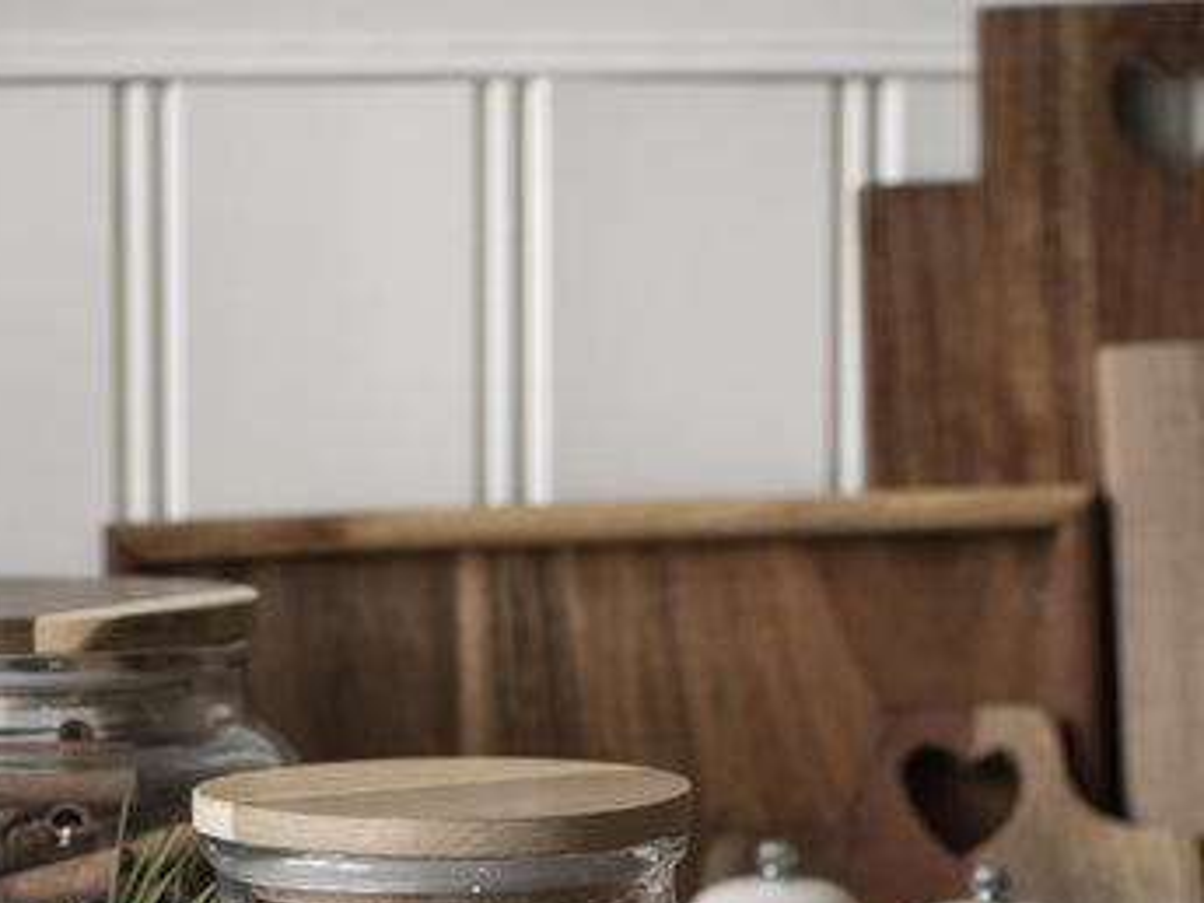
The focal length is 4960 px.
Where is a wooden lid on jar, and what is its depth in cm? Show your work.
Location: (446, 806)
Edge pixels: (194, 810), (687, 806)
Apparent span = √((687 - 194)² + (810 - 806)²) = 493 px
True span ≈ 13.0 cm
Depth = focal length · true span / apparent span = 4960 · 13.0 / 493 = 130.8 cm
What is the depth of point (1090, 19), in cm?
165.5
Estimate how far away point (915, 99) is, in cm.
168.6
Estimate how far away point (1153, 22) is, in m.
1.659
